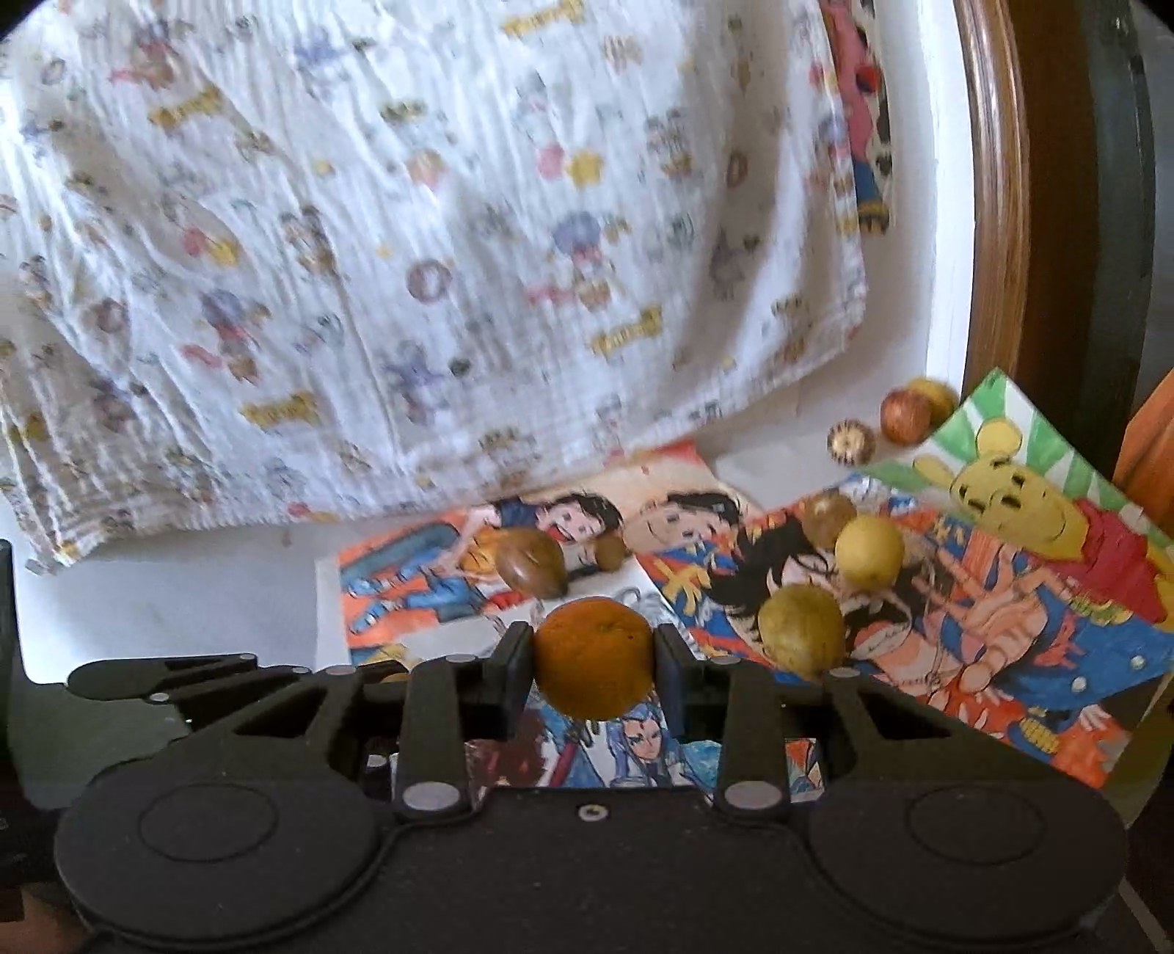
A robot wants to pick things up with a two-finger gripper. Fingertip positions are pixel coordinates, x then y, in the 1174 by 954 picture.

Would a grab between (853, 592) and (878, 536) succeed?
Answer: Yes

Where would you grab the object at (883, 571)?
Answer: [[824, 543], [914, 577]]

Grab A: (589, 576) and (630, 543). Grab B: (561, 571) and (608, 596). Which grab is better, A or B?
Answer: A

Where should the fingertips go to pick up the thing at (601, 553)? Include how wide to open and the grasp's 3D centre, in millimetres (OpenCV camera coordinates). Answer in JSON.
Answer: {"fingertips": [[583, 556], [641, 563]], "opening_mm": 50, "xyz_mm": [16, 43, 450]}

